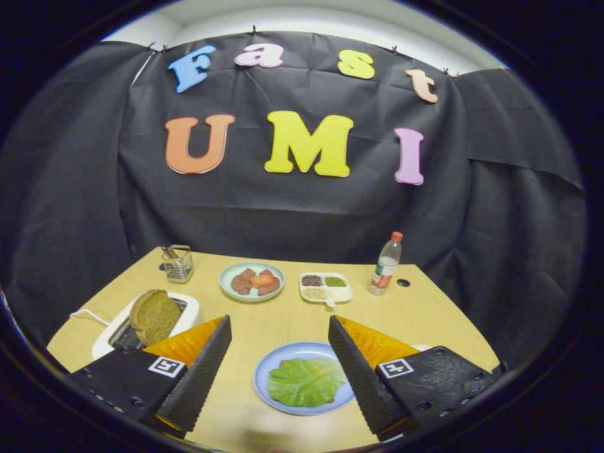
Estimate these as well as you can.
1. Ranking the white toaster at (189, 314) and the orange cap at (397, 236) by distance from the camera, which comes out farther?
The orange cap is the more distant one.
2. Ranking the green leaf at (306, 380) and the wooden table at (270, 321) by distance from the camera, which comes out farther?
The wooden table is the more distant one.
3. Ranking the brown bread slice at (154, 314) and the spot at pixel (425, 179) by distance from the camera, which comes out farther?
The spot at pixel (425, 179) is the more distant one.
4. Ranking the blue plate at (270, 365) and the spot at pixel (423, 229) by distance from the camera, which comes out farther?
The spot at pixel (423, 229) is the more distant one.
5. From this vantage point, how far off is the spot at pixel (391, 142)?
About 79 cm.
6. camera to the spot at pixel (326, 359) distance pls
That's 32 cm.
